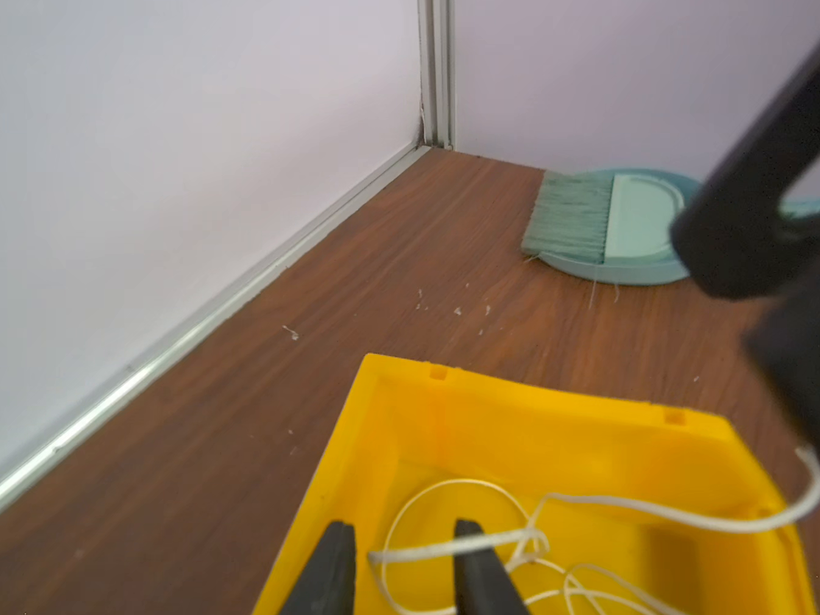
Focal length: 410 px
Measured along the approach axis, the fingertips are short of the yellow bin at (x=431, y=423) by 90 millimetres.
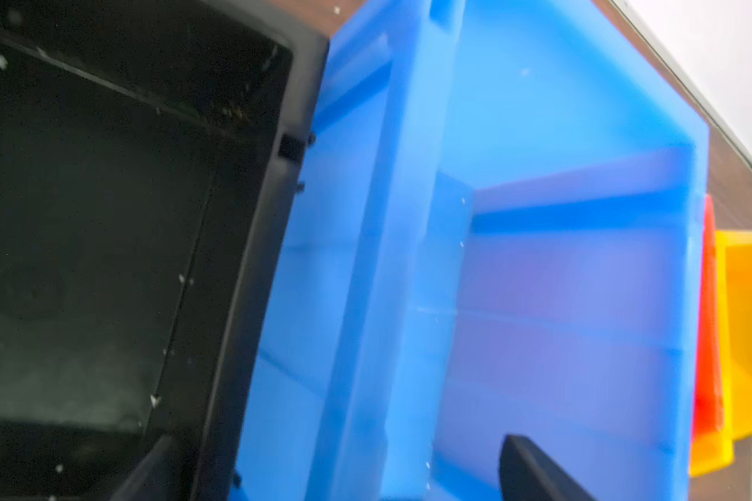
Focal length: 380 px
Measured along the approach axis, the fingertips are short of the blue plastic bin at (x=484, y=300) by 119 millimetres.
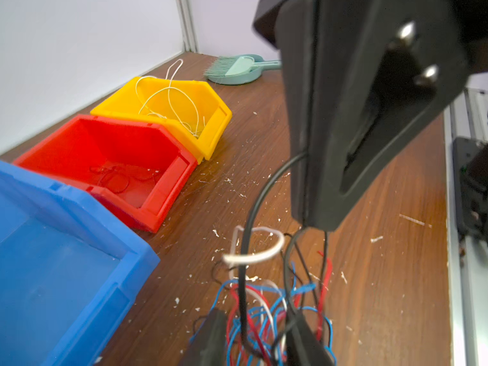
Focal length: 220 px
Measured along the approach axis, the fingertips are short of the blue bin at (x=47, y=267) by 126 millimetres.
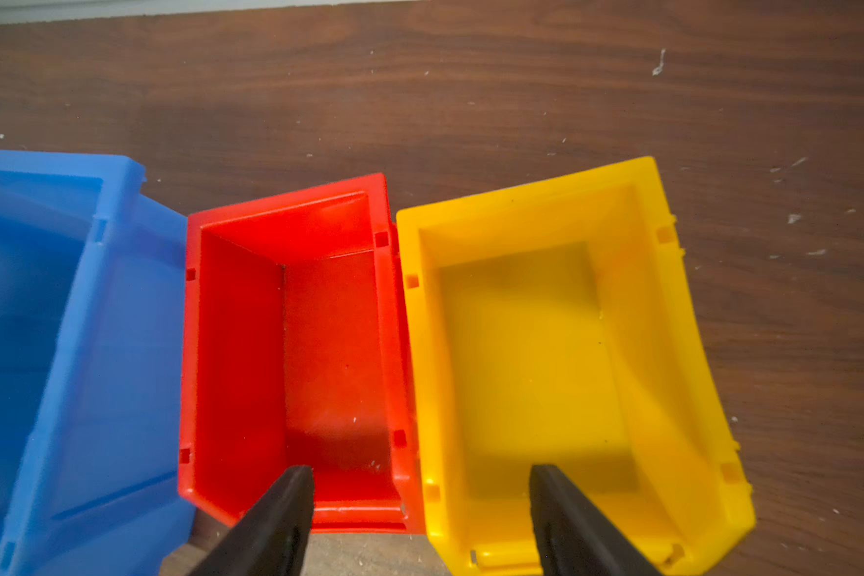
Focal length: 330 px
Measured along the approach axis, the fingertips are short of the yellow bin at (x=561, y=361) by 112 millimetres.
